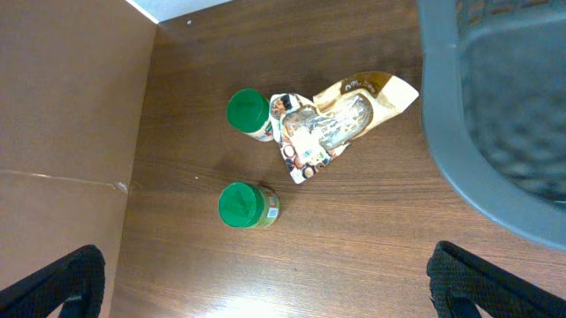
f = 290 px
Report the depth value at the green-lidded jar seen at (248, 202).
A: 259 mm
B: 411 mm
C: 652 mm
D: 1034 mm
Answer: B
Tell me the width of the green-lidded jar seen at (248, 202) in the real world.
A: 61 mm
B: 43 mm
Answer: A
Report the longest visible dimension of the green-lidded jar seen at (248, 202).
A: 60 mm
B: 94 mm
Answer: B
